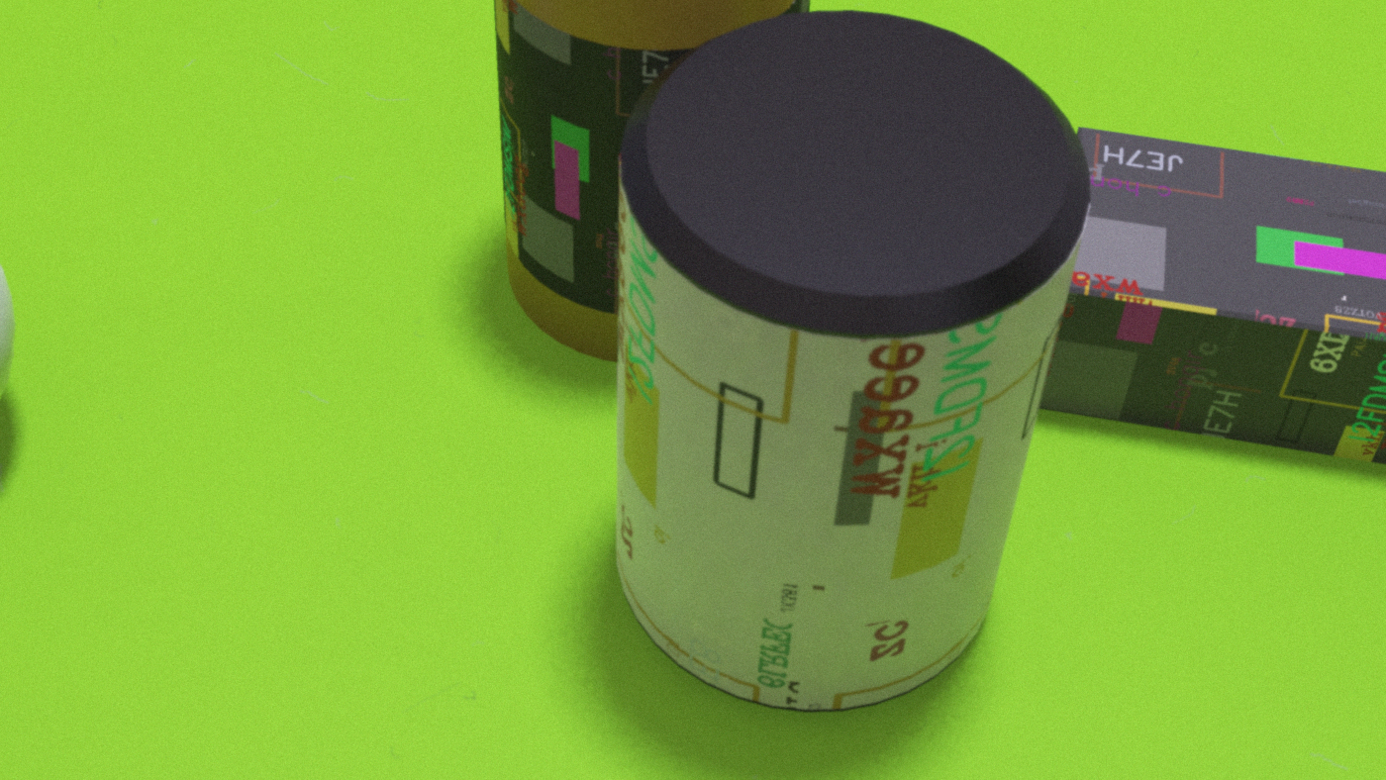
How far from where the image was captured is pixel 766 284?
29.6 cm

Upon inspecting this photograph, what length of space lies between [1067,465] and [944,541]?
0.278 feet

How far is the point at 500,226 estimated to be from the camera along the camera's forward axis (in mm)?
457

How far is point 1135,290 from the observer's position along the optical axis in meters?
0.399

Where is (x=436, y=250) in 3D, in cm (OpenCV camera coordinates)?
(-5.7, -3.1, 45.1)

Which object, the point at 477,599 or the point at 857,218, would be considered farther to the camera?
the point at 477,599

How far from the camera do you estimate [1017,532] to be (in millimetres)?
405

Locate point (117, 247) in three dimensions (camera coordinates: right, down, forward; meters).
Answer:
(-0.128, -0.031, 0.448)

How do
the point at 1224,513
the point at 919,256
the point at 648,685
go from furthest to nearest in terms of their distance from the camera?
1. the point at 1224,513
2. the point at 648,685
3. the point at 919,256

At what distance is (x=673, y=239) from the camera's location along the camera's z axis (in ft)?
0.994

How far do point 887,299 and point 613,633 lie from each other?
0.118 metres

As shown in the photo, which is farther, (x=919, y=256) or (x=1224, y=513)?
(x=1224, y=513)

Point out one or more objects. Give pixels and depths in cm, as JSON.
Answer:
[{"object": "can", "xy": [833, 347], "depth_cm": 29.7}]

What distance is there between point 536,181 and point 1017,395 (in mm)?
124

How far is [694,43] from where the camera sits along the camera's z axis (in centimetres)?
36.6

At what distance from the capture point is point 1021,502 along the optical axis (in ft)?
1.345

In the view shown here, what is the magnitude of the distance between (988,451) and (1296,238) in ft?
0.389

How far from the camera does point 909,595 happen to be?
1.141 feet
